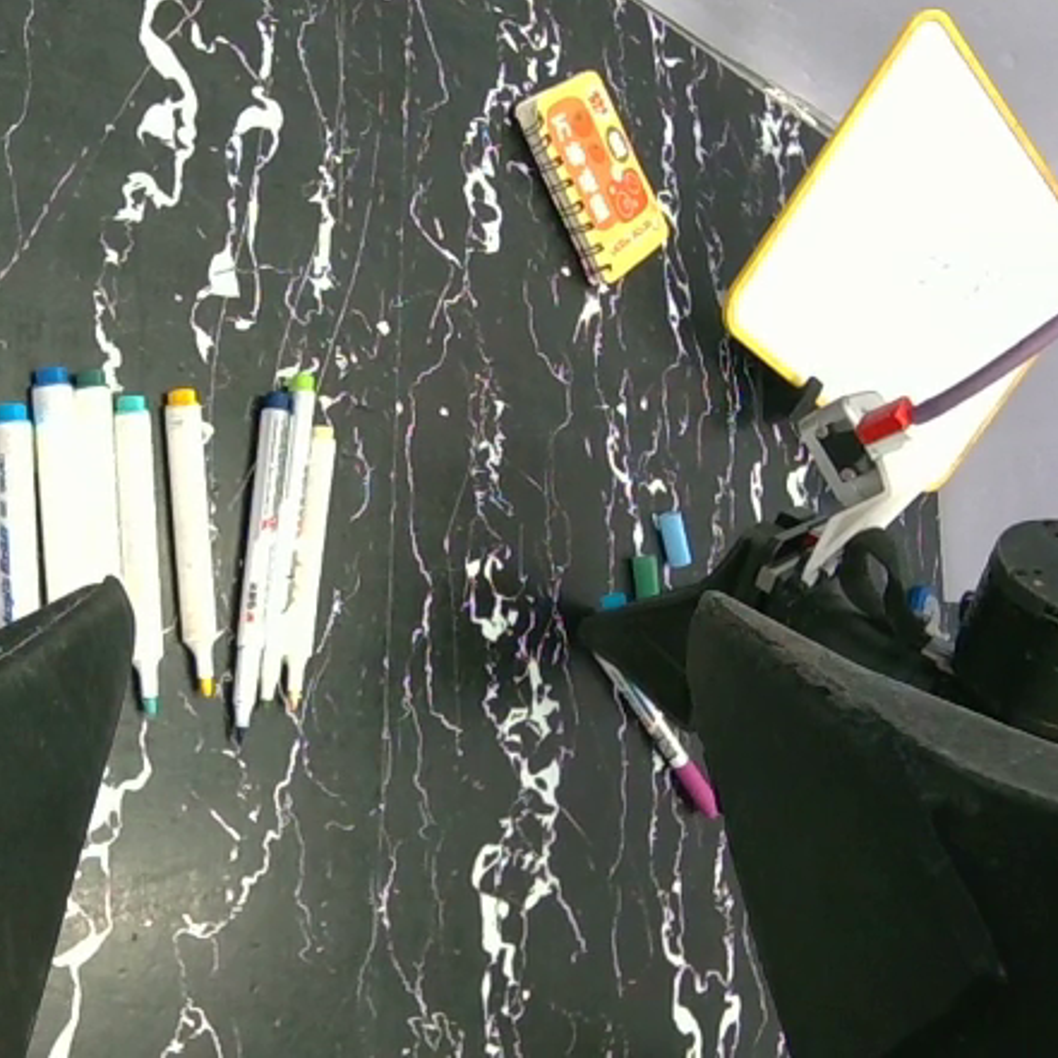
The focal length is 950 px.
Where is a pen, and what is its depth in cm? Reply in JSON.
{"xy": [274, 409], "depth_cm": 36.8}
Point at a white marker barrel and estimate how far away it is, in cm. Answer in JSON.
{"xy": [130, 423], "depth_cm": 32.8}
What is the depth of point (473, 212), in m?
0.465
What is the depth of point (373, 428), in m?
0.411
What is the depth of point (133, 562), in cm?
32.6
